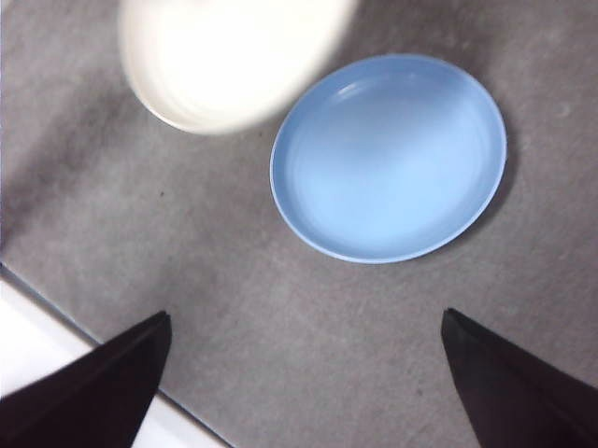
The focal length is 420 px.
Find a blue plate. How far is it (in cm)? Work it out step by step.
Position in the image: (389, 154)
Edge pixels: (271, 159), (505, 159)
Apparent size = 505 - 271 = 234 px
True size ~ 19.8 cm
Distance from the camera = focal length * true size / apparent size = 420 * 19.8 / 234 = 35.5 cm
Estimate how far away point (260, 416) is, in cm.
33.7
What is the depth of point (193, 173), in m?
0.45
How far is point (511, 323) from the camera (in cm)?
31.0
